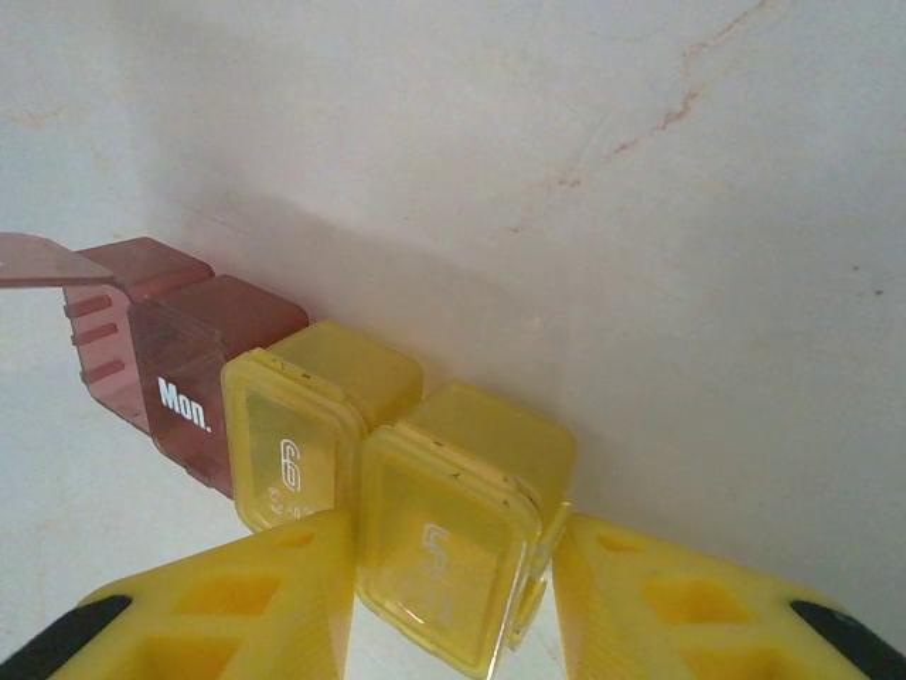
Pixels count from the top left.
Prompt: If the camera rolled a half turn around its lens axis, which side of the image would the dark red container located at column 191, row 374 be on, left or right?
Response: right

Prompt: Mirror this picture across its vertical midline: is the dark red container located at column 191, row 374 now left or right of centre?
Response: right

